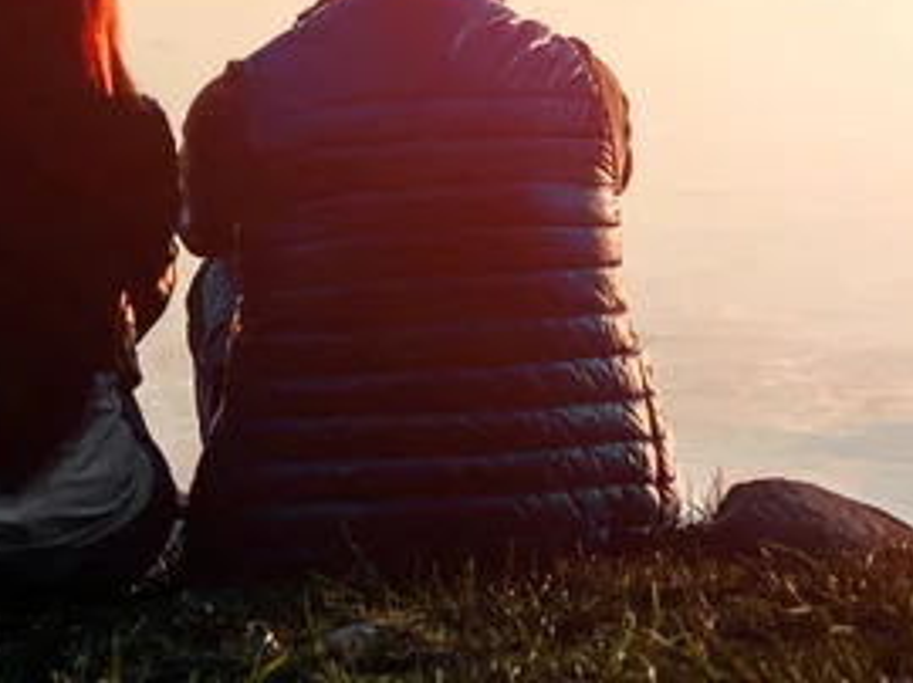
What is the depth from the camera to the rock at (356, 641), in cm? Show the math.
Edge pixels: (330, 648), (380, 627)
True size across the view: about 10.7 cm
Size in the image = sqrt((380 - 330)^2 + (648 - 627)^2) = 54 px
Focal length: about 2810 px
Distance from the camera = focal length * true size / size in the image = 2810 * 10.7 / 54 = 556.8 cm
